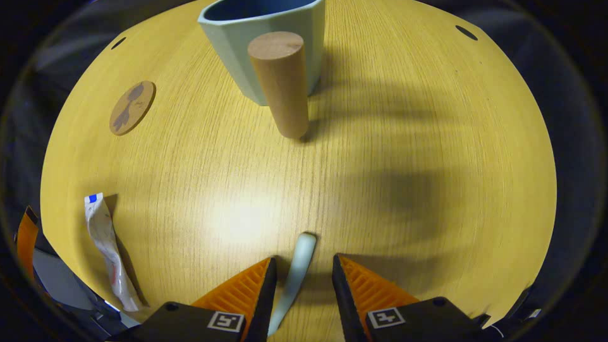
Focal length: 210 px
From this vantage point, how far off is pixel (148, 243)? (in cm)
14

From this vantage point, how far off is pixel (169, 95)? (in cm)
18

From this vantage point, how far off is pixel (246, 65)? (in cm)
11

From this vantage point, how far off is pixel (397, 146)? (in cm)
15

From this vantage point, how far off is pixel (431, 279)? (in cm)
12

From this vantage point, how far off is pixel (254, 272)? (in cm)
11

